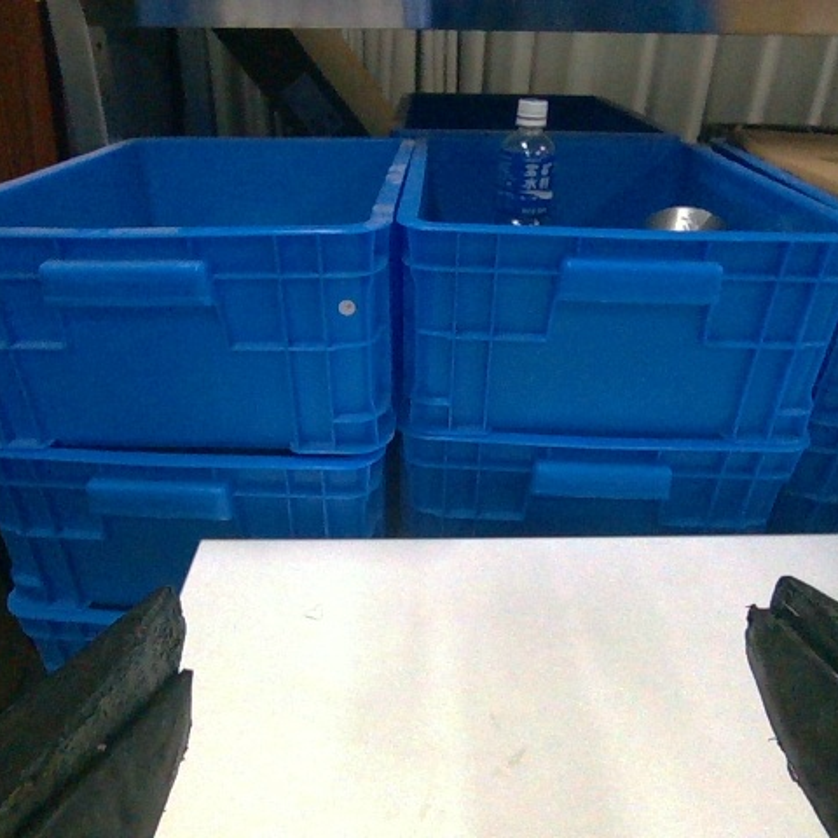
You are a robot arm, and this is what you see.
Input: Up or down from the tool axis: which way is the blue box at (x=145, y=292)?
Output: down
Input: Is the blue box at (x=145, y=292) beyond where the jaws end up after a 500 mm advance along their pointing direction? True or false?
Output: false
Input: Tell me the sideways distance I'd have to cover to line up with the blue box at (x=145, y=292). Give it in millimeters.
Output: 167 mm left
